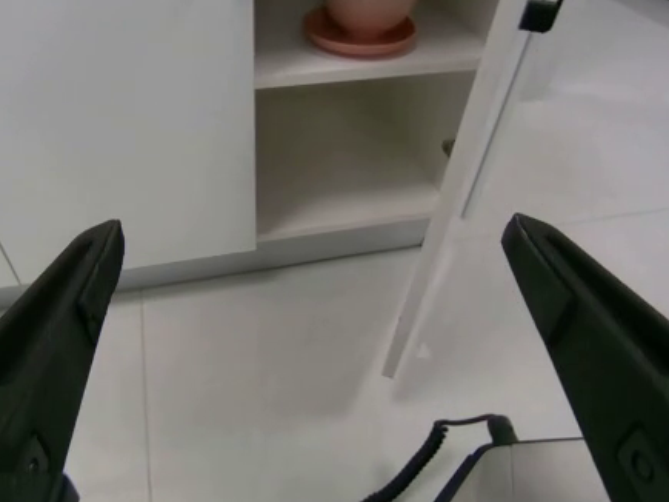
How much distance separates the camera from point <197, 433>, in millimetres?
about 704 millimetres
How much distance separates the camera from point <199, 151>, in millimetres?
about 683 millimetres
How much distance separates the camera from point <409, 167>, in millimetres?
about 998 millimetres
How much distance separates the camera from point <336, 33>, in millimetres?
about 736 millimetres
How much distance separates the camera from point <334, 328>, in millimetres?
about 856 millimetres
How much distance separates the camera from point <96, 100>, in millimetres?
about 588 millimetres
